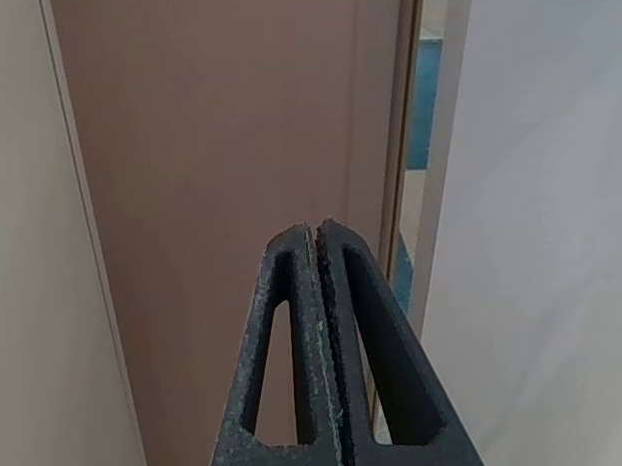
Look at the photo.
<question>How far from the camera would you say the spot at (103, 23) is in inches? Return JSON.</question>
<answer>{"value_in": 23.3}</answer>
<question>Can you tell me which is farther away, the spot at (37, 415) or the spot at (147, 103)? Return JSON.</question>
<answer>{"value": "spot at (147, 103)"}</answer>
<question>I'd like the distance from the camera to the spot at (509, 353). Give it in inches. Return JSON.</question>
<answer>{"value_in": 25.7}</answer>
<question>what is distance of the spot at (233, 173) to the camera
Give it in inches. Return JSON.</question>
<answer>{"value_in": 27.2}</answer>
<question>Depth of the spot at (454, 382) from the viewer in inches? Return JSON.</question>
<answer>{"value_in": 26.2}</answer>
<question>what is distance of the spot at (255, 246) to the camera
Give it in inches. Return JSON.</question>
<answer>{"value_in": 29.1}</answer>
